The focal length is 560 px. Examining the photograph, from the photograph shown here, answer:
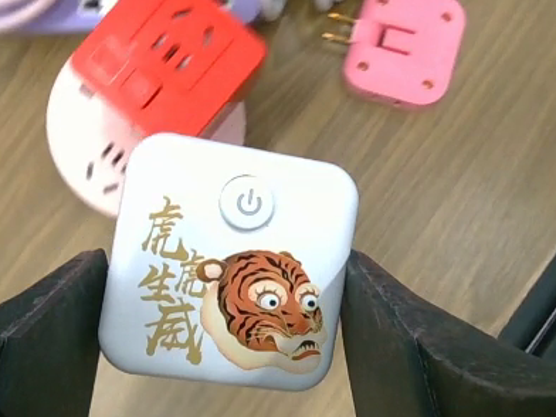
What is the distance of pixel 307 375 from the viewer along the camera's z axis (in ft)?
0.425

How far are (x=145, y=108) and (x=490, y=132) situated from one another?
0.195 meters

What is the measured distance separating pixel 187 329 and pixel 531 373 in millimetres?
75

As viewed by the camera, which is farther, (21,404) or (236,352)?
(236,352)

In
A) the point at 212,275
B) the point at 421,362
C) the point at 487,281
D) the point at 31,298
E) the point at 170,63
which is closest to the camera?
the point at 421,362

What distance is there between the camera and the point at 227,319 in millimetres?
125

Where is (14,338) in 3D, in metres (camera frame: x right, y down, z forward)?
(-0.042, 0.021, 0.086)

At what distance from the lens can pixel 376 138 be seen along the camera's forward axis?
1.029ft

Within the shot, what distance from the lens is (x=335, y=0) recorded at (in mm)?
313

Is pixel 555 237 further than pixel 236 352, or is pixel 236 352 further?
pixel 555 237

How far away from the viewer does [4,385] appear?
82 mm

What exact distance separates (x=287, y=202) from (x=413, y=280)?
19.2cm

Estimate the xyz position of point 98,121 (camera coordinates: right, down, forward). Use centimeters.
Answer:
(-9.1, -4.4, 27.4)

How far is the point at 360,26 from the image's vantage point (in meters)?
0.306

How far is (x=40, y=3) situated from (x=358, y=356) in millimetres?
255

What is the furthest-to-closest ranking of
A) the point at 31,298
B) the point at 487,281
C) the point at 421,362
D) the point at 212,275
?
1. the point at 487,281
2. the point at 212,275
3. the point at 31,298
4. the point at 421,362

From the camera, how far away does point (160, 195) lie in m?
0.127

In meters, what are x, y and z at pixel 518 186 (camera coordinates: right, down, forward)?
(0.131, -0.012, 0.310)

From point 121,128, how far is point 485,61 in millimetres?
206

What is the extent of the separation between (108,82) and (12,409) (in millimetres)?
158

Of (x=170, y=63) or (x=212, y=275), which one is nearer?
(x=212, y=275)

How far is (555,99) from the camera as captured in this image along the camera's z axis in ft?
1.036

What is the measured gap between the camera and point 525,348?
300mm
